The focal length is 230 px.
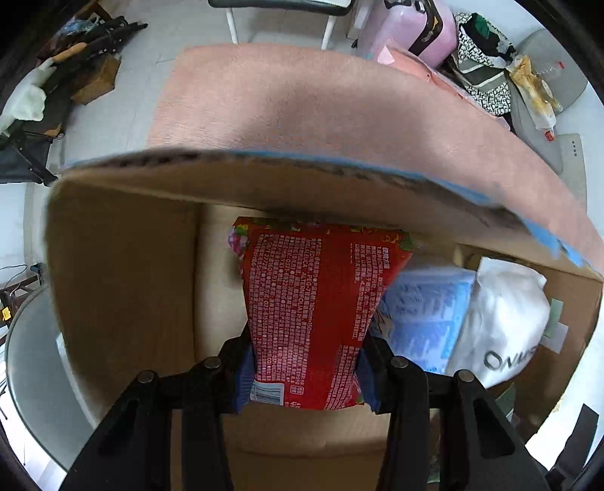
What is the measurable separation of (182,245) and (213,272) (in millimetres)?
30

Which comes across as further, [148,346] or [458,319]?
[458,319]

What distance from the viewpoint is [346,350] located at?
0.09m

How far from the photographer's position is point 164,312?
0.359 feet

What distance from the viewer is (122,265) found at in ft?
0.23

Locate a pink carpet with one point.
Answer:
(302,101)

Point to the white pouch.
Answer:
[506,321]

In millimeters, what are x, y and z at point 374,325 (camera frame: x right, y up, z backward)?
(39, -38, -120)

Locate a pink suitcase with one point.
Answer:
(419,30)

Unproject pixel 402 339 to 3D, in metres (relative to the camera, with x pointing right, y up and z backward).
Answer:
(0.057, -0.048, -0.119)

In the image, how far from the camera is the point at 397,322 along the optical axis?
118 millimetres

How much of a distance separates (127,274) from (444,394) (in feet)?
0.42

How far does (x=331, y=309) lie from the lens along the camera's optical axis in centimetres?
8.7

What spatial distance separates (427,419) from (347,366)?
50 mm

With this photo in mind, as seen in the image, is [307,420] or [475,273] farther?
[307,420]

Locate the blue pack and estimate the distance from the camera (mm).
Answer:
(422, 313), 115 mm

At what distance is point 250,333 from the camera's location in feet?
0.30

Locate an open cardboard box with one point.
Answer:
(125, 264)

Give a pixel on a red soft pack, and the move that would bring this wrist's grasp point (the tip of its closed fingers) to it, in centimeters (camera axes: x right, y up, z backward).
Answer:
[313,302], offset (0.4, 1.7, 4.3)

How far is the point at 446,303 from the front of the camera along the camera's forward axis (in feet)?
0.37

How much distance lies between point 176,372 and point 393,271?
0.481ft

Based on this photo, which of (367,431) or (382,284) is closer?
(382,284)

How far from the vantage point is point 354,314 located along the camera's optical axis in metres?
0.09
